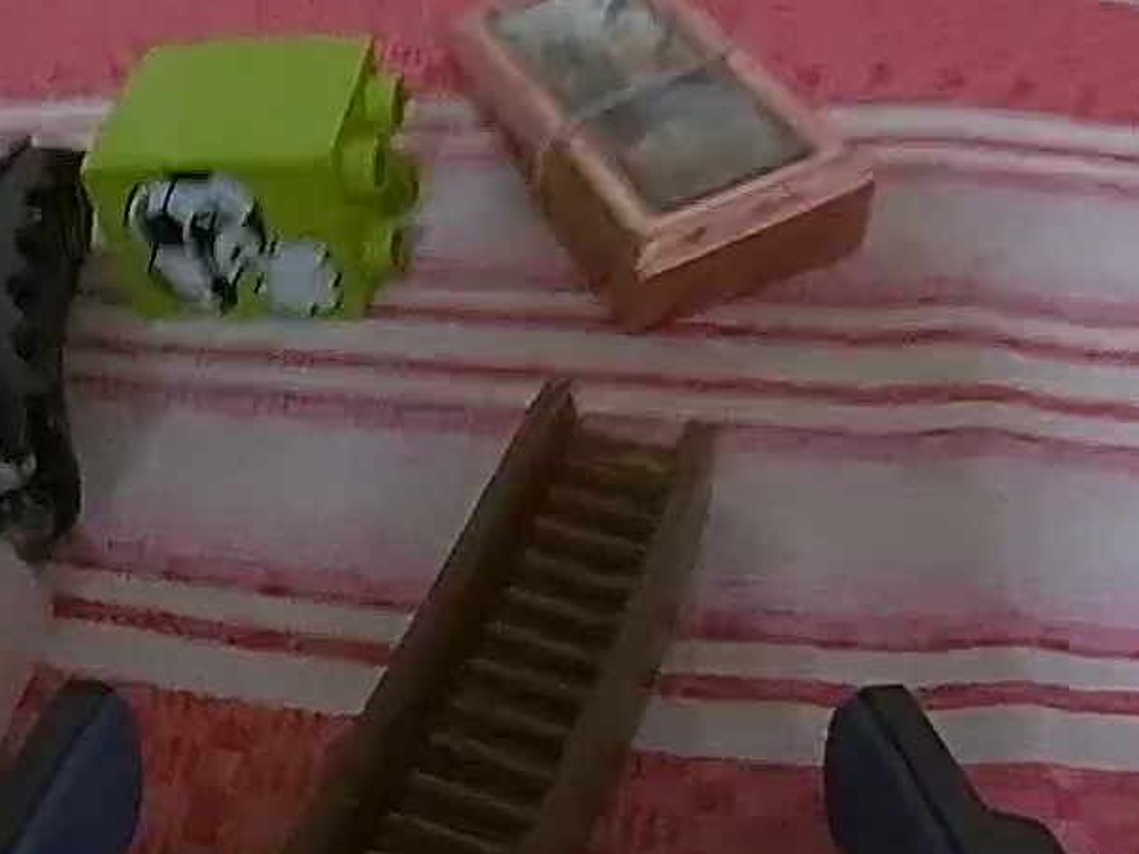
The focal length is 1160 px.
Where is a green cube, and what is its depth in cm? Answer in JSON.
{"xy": [250, 180], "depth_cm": 15.6}
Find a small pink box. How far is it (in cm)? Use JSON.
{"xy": [669, 163], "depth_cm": 16.6}
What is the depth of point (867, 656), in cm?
13.0
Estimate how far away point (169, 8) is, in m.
0.245
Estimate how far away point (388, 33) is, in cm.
22.6
